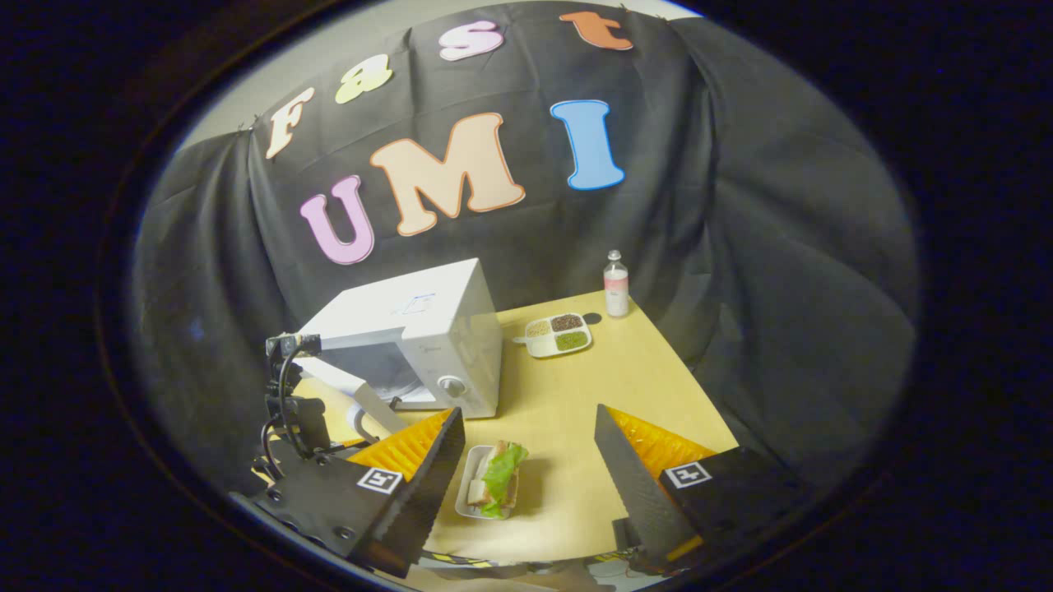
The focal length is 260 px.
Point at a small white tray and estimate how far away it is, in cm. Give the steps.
Position in the image: (543, 344)
Endpoints: (522, 343), (587, 328)
Apparent size = √((587 - 522)² + (343 - 328)²) = 67 px
Actual size ≈ 15.9 cm
Distance from the camera = focal length × actual size / apparent size = 260 × 15.9 / 67 = 61.7 cm
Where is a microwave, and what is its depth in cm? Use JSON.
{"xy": [407, 327], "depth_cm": 34.6}
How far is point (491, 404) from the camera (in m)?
0.426
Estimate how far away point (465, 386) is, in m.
0.379
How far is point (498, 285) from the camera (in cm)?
72.5
